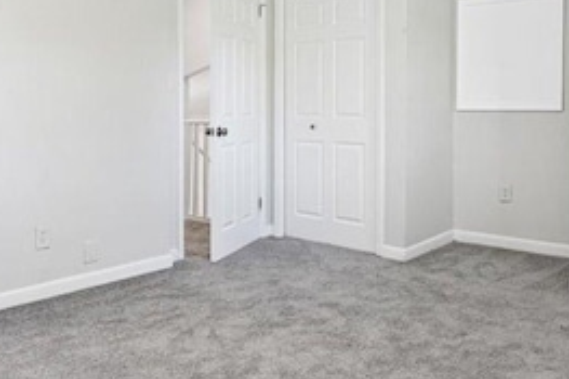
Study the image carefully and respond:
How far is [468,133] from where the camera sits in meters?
4.98

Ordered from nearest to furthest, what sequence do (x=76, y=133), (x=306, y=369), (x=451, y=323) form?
(x=306, y=369) → (x=451, y=323) → (x=76, y=133)

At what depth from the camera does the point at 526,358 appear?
9.15 feet

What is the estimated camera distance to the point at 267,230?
5261 millimetres

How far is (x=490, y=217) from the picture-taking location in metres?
4.93

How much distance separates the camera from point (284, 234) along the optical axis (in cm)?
524

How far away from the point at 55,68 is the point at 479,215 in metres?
3.28

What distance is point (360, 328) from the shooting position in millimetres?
3198

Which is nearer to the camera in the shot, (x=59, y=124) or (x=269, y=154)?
(x=59, y=124)

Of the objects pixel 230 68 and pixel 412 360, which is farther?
pixel 230 68

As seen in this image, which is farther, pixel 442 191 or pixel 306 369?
pixel 442 191

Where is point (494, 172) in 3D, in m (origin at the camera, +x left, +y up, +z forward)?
(-1.64, 0.15, 4.87)

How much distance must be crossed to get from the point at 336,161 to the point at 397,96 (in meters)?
0.72

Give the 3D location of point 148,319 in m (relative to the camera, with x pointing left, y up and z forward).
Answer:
(0.69, -0.64, 3.37)

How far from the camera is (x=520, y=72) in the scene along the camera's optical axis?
4625 mm

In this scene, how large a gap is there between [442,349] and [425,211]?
6.45ft

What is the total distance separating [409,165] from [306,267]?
105 cm

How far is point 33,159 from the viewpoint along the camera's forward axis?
365 centimetres

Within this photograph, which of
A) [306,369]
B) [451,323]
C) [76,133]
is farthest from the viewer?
[76,133]

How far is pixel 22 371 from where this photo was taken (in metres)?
2.77

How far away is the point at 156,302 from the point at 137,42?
1642 millimetres

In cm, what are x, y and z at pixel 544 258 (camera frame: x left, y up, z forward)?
(-186, -48, 452)

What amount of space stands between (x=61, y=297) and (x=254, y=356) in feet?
4.74
